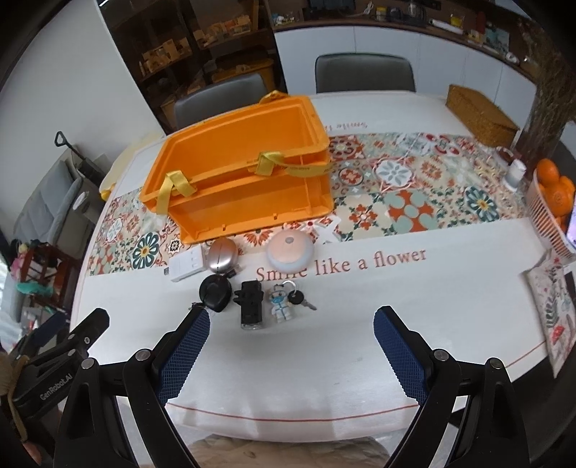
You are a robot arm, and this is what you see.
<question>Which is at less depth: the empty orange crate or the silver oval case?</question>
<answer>the empty orange crate</answer>
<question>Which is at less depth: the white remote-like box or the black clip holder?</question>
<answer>the black clip holder</answer>
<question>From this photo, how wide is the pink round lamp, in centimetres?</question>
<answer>about 7.2 centimetres</answer>
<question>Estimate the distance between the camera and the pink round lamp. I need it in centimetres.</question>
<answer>about 32.1 centimetres</answer>
